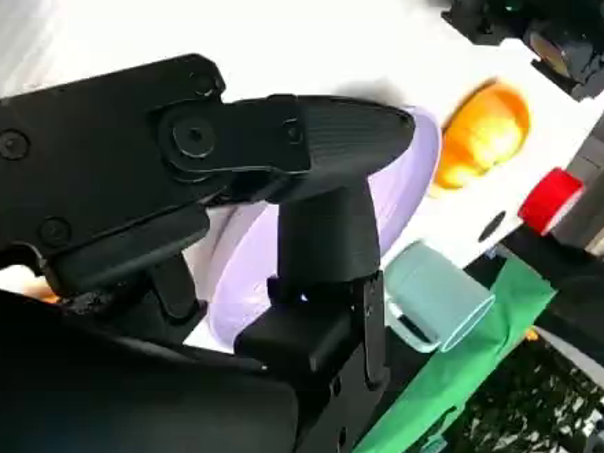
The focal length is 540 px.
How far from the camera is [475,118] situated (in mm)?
404

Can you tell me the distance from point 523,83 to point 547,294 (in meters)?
0.878

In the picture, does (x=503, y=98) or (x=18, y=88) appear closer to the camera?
(x=18, y=88)

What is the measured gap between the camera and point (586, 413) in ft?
13.133

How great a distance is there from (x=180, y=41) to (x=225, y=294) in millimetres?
163

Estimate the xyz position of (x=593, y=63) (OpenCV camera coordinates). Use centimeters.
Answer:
(12.9, -7.2, 24.0)

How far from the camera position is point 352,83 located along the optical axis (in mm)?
295

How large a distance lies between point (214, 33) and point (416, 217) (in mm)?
342

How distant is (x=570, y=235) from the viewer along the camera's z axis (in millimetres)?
2156

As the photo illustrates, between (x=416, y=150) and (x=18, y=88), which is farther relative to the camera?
(x=416, y=150)

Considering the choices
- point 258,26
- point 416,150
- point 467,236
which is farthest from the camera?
point 467,236

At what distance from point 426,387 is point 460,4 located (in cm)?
86.9

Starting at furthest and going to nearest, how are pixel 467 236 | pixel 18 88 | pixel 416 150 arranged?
pixel 467 236 → pixel 416 150 → pixel 18 88

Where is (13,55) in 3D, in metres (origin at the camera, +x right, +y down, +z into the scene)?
(-0.085, -0.050, 0.161)

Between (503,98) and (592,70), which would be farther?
(503,98)

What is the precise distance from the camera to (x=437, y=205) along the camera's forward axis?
1.740 feet

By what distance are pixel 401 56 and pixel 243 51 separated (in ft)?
0.396

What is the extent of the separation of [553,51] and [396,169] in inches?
6.48

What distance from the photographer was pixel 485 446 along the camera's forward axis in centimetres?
408.1

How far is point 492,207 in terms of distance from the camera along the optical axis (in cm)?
69.1

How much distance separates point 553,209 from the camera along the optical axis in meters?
0.779

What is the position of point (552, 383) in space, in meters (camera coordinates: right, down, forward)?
(1.953, 1.227, 4.073)

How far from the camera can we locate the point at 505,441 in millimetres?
4074
